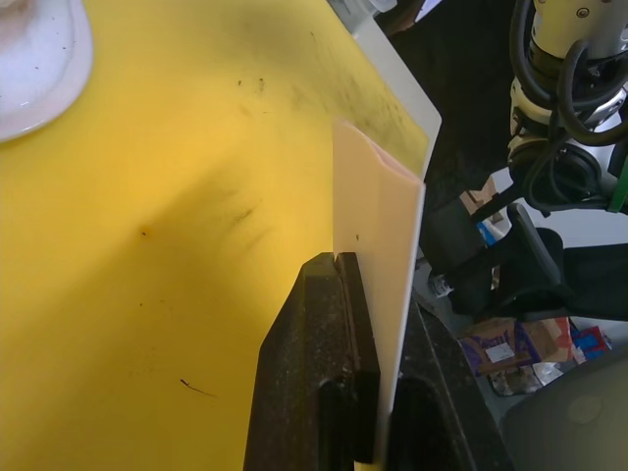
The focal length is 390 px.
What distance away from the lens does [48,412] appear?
0.09 meters

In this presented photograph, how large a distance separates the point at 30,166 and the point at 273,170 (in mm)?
107

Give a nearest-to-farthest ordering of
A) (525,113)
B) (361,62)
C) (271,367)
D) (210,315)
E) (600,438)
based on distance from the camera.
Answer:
(271,367) → (210,315) → (600,438) → (525,113) → (361,62)

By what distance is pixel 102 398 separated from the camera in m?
0.10

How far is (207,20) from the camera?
0.706 feet

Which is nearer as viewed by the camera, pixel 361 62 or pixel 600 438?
pixel 600 438

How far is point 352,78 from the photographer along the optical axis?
0.34 metres

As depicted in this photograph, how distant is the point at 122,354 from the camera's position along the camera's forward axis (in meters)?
0.10

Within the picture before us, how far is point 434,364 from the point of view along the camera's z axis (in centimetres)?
6.0

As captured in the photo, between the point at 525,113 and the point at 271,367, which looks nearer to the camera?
the point at 271,367

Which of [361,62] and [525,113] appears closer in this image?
[525,113]

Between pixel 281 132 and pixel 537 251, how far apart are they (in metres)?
0.91

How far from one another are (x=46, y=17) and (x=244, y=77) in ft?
0.35

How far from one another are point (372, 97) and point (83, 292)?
0.32m

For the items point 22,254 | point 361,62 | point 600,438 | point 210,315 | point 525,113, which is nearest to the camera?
point 22,254

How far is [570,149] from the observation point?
28.1 cm

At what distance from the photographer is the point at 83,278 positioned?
0.11 m

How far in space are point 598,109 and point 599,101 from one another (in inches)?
0.44

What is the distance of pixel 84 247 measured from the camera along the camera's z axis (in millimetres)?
109

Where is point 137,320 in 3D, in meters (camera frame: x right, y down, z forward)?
(-0.051, 0.025, 0.111)

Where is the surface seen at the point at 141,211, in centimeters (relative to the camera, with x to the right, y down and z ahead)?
(-5.7, -0.8, 12.8)

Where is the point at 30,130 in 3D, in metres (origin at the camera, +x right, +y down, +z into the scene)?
(-0.079, -0.029, 0.108)

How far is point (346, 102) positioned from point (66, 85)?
0.23 metres
